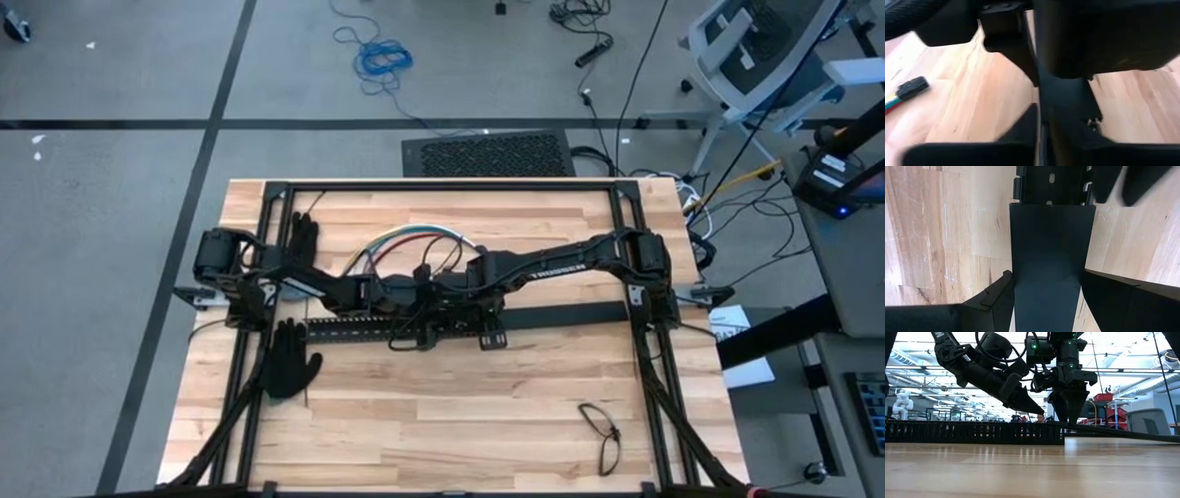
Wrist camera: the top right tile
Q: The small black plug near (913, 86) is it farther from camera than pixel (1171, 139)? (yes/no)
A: yes
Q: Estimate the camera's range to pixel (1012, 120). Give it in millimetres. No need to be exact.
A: 185
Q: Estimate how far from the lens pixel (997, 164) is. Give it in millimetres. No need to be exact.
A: 35
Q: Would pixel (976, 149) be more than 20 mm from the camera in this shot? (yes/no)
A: yes
